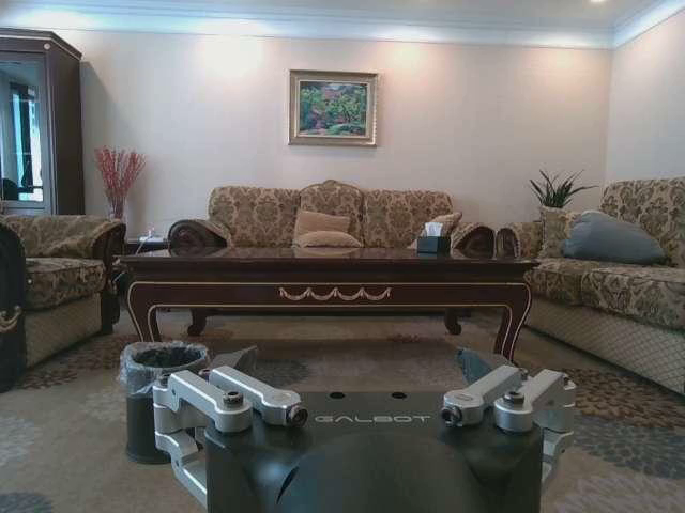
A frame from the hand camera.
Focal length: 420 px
Could you estimate how far the table at pixel [320, 267] is from the camera?
A: 3.39 metres
B: 1.71 metres
C: 1.22 metres
D: 2.41 metres
=> B
Depth of the spot at pixel [180, 52] from the viewer?
A: 2.34 metres
B: 3.68 metres
C: 5.78 metres
D: 1.49 metres
=> B
What distance is the spot at pixel [344, 125] from the camera at?
A: 2.18 metres
B: 3.80 metres
=> B
The spot at pixel [546, 265] is how far from the camera?
A: 6.54 metres
B: 2.32 metres
C: 3.27 metres
D: 4.63 metres
=> B
Depth ordering question: the spot at pixel [411, 319] in front of the spot at pixel [192, 78] relative to the camera?
A: No
B: Yes
=> B
What's nearer the camera in this picture, the spot at pixel [127, 189] or the spot at pixel [174, 311]?
A: the spot at pixel [174, 311]
B: the spot at pixel [127, 189]
=> A
distance the table at pixel [320, 267] and the spot at pixel [180, 52]
A: 3.01 metres
B: 1.74 metres
=> A
Any idea how far the spot at pixel [174, 311] is from the spot at pixel [411, 319]?
A: 1.69 metres
B: 3.00 metres
C: 5.33 metres
D: 9.48 metres
=> A
